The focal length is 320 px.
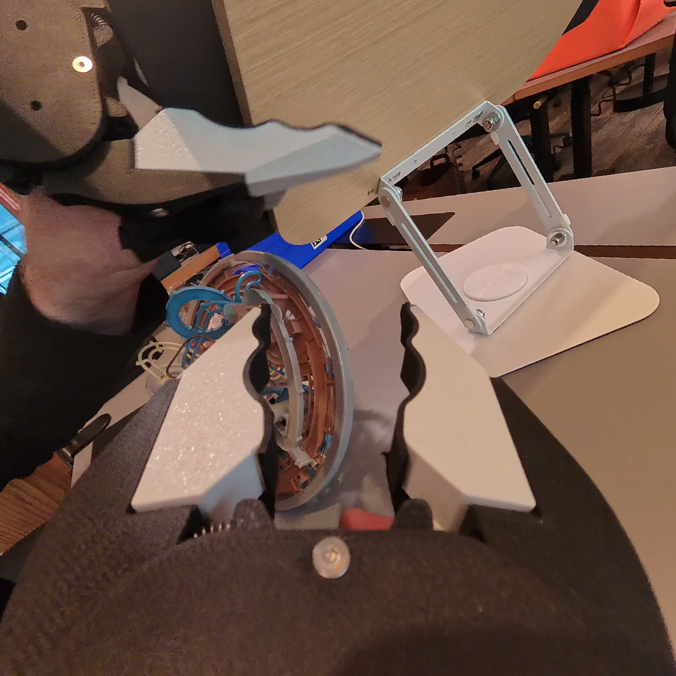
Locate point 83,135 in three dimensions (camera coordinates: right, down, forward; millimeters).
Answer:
(-93, -74, 115)

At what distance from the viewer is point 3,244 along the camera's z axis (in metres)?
4.83

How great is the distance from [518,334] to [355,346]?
0.17 m

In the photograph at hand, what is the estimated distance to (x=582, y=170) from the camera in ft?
5.41

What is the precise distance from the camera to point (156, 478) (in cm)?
6.4

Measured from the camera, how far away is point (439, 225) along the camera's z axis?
20.65 inches

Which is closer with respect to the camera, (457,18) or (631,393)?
(457,18)

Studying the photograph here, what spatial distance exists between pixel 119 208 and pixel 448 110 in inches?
9.86

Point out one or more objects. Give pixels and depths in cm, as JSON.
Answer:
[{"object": "white hinged stand", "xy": [532, 285], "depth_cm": 32.1}, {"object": "grey-rimmed disc", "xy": [326, 367], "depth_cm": 21.7}, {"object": "grey desk", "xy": [614, 409], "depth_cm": 21.0}]

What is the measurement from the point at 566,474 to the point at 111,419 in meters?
0.68

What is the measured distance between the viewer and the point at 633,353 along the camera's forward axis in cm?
23.1

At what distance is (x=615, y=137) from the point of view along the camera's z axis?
2.11 meters

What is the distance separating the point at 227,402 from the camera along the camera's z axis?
0.08m

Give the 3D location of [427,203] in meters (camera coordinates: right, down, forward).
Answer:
(0.174, -0.262, 0.625)

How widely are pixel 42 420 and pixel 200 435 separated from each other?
0.986 feet

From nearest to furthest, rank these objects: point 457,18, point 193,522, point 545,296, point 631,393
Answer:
point 193,522 → point 457,18 → point 631,393 → point 545,296

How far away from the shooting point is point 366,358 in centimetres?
36.0

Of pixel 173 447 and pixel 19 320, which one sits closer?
pixel 173 447
